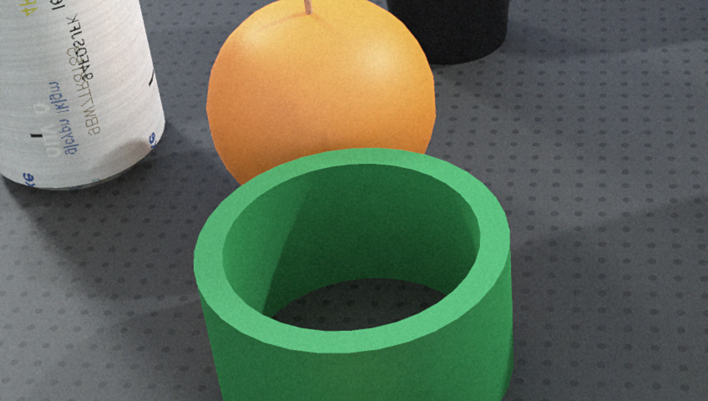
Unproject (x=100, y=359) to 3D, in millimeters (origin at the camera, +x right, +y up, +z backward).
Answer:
(-82, -51, -438)

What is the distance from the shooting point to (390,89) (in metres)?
0.443

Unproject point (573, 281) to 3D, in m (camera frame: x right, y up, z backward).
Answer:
(0.072, -0.026, -0.445)

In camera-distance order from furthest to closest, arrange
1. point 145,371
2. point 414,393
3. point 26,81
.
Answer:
1. point 26,81
2. point 145,371
3. point 414,393

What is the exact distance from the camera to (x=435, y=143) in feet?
1.685

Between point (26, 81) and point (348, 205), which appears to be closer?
point (348, 205)

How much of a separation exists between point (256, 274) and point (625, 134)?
0.524ft

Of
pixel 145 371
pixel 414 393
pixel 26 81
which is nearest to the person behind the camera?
pixel 414 393

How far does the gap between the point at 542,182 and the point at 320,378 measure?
0.153 meters

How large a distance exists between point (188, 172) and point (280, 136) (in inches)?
3.33

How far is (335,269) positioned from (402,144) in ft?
0.155

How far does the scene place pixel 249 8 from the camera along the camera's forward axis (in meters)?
0.608

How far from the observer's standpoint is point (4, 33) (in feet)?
1.522

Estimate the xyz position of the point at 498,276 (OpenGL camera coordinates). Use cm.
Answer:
(4.1, -2.1, -37.9)

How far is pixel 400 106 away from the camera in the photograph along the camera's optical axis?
44.6 cm

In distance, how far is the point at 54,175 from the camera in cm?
50.1

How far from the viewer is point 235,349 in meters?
0.379

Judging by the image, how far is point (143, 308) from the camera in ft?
1.494

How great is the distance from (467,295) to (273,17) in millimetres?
133

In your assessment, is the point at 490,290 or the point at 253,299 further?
the point at 253,299

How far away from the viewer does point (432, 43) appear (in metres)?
0.550

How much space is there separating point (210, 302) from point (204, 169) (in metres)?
0.140
